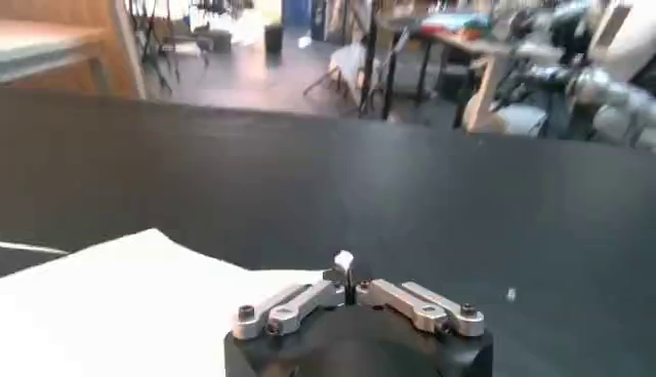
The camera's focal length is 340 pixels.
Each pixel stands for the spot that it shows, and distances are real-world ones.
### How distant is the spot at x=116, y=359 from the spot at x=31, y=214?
17.5 centimeters

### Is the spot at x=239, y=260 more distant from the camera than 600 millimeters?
no

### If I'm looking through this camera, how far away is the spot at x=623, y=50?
135.0 centimeters

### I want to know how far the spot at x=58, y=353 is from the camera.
17.5 centimeters

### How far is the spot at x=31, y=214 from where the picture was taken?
26.9 centimeters

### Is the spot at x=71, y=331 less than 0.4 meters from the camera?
yes

